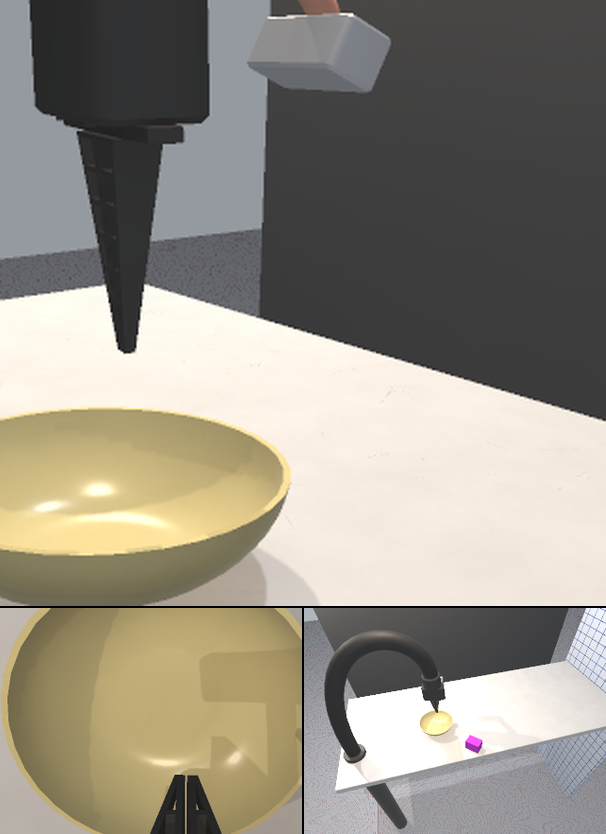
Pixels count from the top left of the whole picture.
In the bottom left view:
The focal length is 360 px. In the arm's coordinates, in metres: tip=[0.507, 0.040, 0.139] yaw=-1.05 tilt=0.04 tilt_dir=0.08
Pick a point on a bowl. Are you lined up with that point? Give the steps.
Bowl: pixel (163, 698)
Where the gripper would land: (183, 686)
Offset right in the picture ~ -0.013 m
Offset up in the picture ~ -0.008 m
Picture right, in the arm's axes = (cos(yaw), sin(yaw)) = (cos(-1.05), sin(-1.05)) = (0.498, -0.867)
Picture up, in the arm's axes = (-sin(yaw), cos(yaw)) = (0.867, 0.498)
Move = offset right * picture right + offset up * picture up = -0.013 * (0.498, -0.867) + (-0.008) * (0.867, 0.498) = (-0.013, 0.007) m
Goal = tip + move = (0.507, 0.040) + (-0.013, 0.007) = (0.494, 0.047) m
Distance to move = sqrt((-0.013)**2 + 0.007**2) = 0.015 m
Lined up (within 0.02 m)? 0.015 < 0.02, so yes
